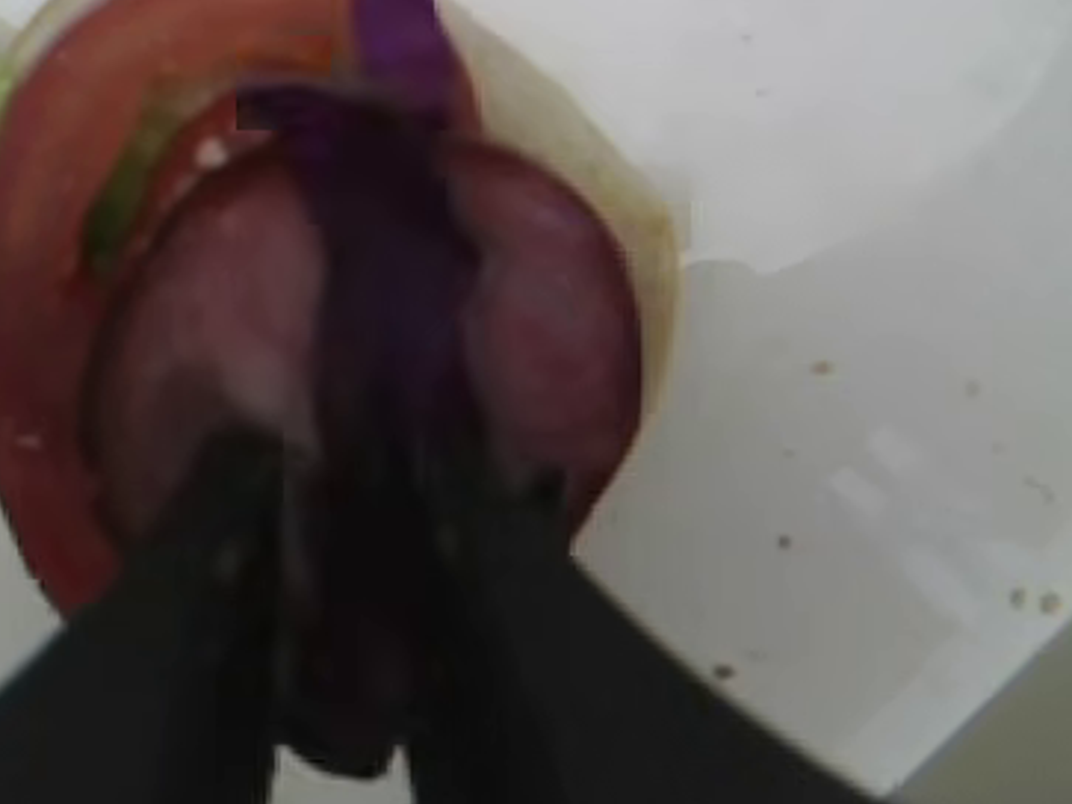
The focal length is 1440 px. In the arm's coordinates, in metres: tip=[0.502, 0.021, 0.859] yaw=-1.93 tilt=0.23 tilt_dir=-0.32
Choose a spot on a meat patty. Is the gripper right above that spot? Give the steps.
Meat patty: at (553, 332)
Where the gripper would land: (342, 343)
Offset right in the image ~ 0.022 m
Offset up in the image ~ 0.009 m
Image right, in the arm's axes = (cos(yaw), sin(yaw)) = (cos(-1.93), sin(-1.93)) = (-0.352, -0.936)
Image up, in the arm's axes = (-sin(yaw), cos(yaw)) = (0.936, -0.352)
Move = offset right * image right + offset up * image up = 0.022 * (-0.352, -0.936) + 0.009 * (0.936, -0.352) = (0.001, -0.024) m
New position = tip + move = (0.502, 0.021) + (0.001, -0.024) = (0.503, -0.003) m
Distance to move = sqrt(0.001**2 + (-0.024)**2) = 0.024 m
Lined up (within 0.02 m)? 0.024 >= 0.02, so no
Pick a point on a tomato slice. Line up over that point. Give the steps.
Tomato slice: at (51, 240)
Where the gripper would land: (342, 343)
Offset right in the image ~ -0.032 m
Offset up in the image ~ 0.019 m
Image right, in the arm's axes = (cos(yaw), sin(yaw)) = (cos(-1.93), sin(-1.93)) = (-0.352, -0.936)
Image up, in the arm's axes = (-sin(yaw), cos(yaw)) = (0.936, -0.352)
Move = offset right * image right + offset up * image up = -0.032 * (-0.352, -0.936) + 0.019 * (0.936, -0.352) = (0.029, 0.023) m
New position = tip + move = (0.502, 0.021) + (0.029, 0.023) = (0.531, 0.044) m
Distance to move = sqrt(0.029**2 + 0.023**2) = 0.037 m
Already lined up (within 0.02 m)? 0.037 >= 0.02, so no
